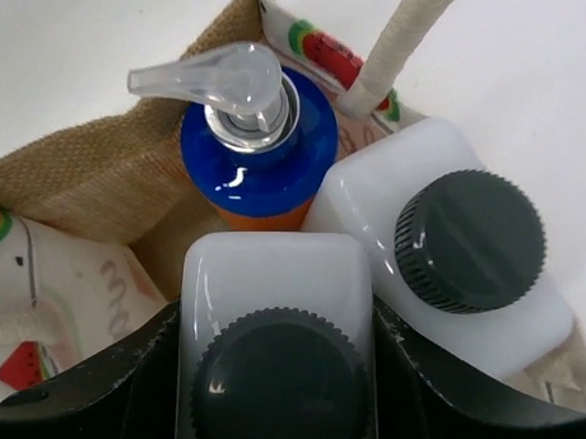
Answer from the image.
Find the distance between the point at (335,99) and the camera. In metres, please. Tell me briefly.
Close to 0.172 metres.

Say how far the point at (459,191) is from the point at (335,99). In metres, please. Tell me briefly.
Around 0.067 metres, point to point.

Give me the direct distance from the point at (194,4) to the point at (12,269). In metres, please. Answer in a sentence.
I get 0.225 metres.

Which object lies further away from the lens, the point at (116,12) or the point at (459,191)? Answer in a sentence.
The point at (116,12) lies farther out.

